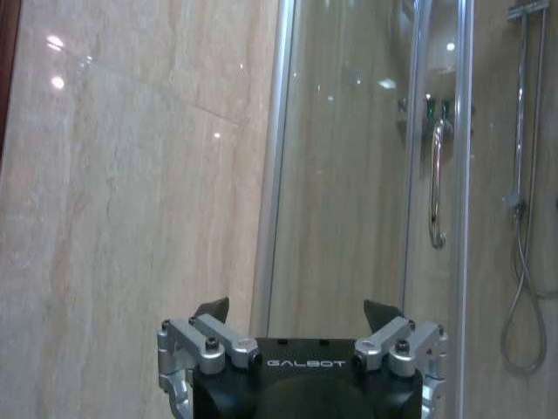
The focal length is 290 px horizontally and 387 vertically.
What depth would a depth sensor at the camera report for point (21, 294) (centimetres)?
The distance between the lens and point (21, 294) is 42.1 centimeters.
How far is point (486, 259) from me, looking through this camera (centimetres)?
The camera is separated from point (486, 259) by 102.0 centimeters.
Give me the range from the camera to point (277, 230). Use centimetres.
In camera coordinates, point (277, 230) has a depth of 69.1 centimeters.
Estimate depth: point (133, 176). Use centimetres.
From the viewpoint of this photo, point (133, 176) is 50.8 centimeters away.
For point (499, 316) and point (296, 40), how much farther from the camera is the first (centimetres)?
Point (499, 316) is farther from the camera than point (296, 40) by 24.8 centimeters.
